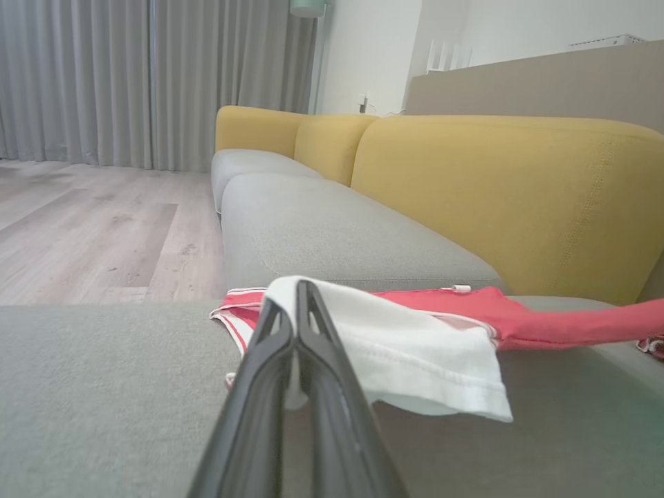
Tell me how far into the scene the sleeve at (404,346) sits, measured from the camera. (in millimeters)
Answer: 123 mm
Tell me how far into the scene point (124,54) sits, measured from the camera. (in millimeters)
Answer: 2846 mm
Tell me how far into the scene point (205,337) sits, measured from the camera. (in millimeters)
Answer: 313 mm
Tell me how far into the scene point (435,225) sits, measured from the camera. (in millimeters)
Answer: 1067 mm
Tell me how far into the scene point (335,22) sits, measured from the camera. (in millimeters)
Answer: 2847 mm
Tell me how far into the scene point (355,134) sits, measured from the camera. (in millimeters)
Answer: 1683 mm
